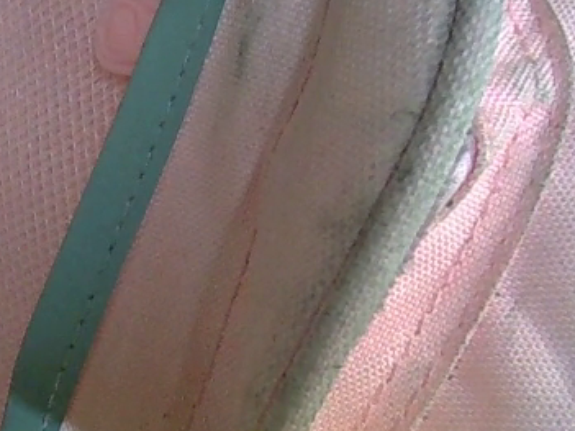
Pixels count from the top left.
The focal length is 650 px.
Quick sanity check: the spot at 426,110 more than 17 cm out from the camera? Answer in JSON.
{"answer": false}
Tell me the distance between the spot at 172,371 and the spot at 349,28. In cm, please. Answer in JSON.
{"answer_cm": 5.8}
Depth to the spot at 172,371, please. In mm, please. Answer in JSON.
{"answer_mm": 102}
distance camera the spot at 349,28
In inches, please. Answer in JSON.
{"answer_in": 3.3}
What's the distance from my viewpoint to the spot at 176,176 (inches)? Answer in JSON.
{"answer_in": 4.1}
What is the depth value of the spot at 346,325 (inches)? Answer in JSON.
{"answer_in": 2.9}
